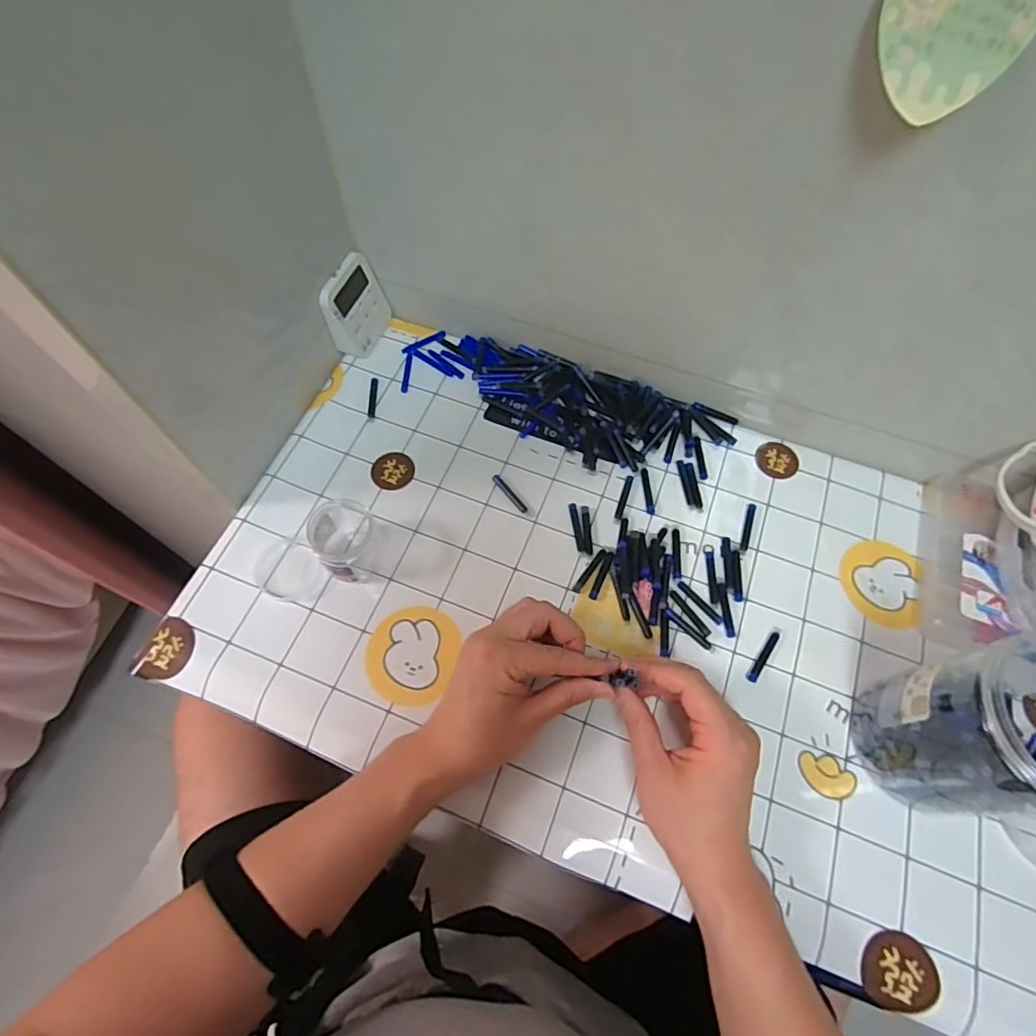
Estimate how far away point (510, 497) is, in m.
0.525
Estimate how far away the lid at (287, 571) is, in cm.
48.6
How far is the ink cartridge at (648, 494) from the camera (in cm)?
52.9
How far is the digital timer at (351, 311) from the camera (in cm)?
57.5
